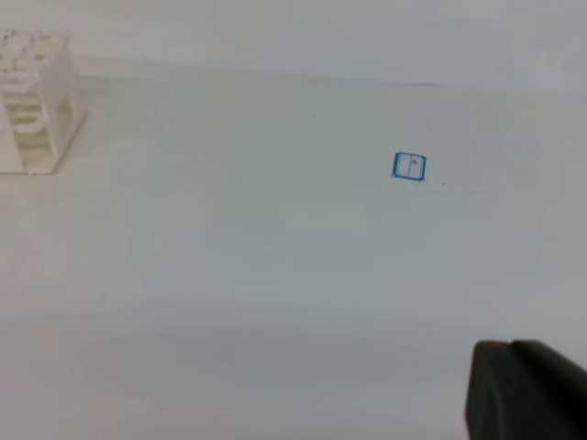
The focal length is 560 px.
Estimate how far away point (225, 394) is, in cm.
24.1
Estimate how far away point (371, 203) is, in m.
0.351
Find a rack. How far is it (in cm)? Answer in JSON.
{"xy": [32, 102], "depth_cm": 32.7}
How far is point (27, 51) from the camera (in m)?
0.335
